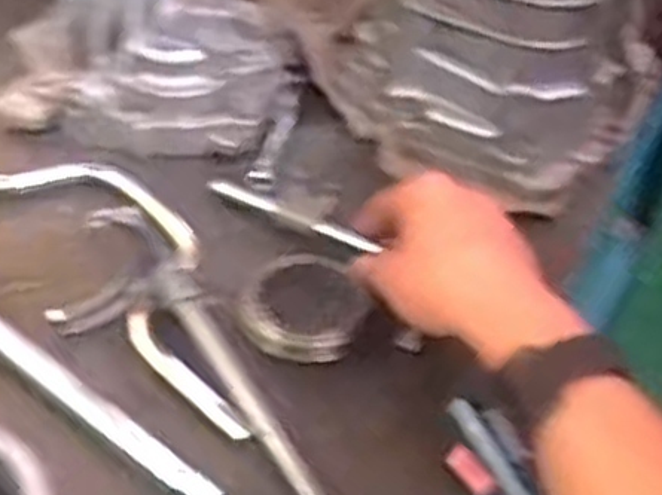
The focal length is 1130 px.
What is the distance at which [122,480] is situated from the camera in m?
0.540

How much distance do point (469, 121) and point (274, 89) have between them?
0.145 metres

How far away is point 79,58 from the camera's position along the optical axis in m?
0.711

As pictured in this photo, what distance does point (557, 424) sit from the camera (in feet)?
1.625

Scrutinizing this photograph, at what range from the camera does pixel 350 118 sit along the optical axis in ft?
2.472

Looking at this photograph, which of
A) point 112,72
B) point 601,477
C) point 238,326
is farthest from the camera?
point 112,72

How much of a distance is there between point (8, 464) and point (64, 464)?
12.7 cm

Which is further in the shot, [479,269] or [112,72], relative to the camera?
[112,72]

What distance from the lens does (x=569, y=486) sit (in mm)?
496

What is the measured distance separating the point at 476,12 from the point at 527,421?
270mm

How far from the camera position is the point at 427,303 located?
561 millimetres

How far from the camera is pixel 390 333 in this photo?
2.029 feet

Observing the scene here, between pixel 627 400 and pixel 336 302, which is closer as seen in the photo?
pixel 627 400

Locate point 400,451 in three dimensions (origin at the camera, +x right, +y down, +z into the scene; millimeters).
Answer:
(34, 99, 554)

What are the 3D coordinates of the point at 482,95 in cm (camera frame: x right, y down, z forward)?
(9.5, -9.5, 70.0)

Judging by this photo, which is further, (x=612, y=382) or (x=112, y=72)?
(x=112, y=72)

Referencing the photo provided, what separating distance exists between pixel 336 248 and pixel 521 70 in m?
0.160

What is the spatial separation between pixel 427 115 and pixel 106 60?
0.678ft

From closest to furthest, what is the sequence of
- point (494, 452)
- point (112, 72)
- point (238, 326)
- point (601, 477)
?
point (601, 477) < point (494, 452) < point (238, 326) < point (112, 72)

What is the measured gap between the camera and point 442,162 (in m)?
0.731

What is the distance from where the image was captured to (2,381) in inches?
22.55

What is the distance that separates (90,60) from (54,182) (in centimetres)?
8.8

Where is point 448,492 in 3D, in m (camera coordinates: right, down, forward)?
(0.056, 0.116, 0.539)
